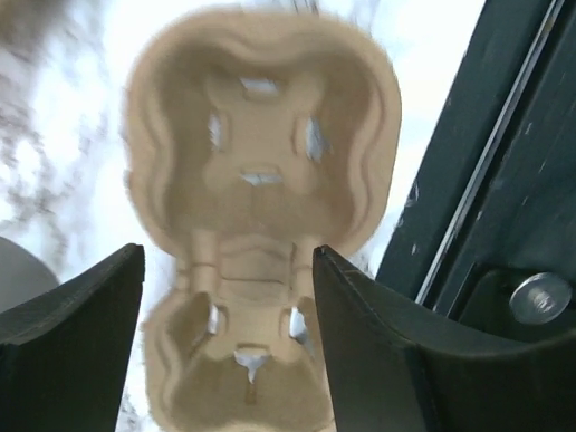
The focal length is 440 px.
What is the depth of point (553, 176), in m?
0.213
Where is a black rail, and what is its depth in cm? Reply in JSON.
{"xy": [511, 142], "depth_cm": 20.9}
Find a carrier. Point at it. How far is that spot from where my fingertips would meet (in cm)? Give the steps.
Where the fingertips would meet: pixel (227, 257), depth ≈ 14.9 cm
Carrier: pixel (260, 231), depth ≈ 19.1 cm
Ahead = object depth - fingertip depth = 19.1 - 14.9 = 4.2 cm
Right of the fingertips ≈ 1.3 cm
Down from the fingertips ≈ -0.6 cm
Total distance = √(ahead² + right² + down²) = √(4.2² + 1.3² + (-0.6)²) = 4.4 cm
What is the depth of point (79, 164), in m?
0.221
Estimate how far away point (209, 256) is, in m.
0.195
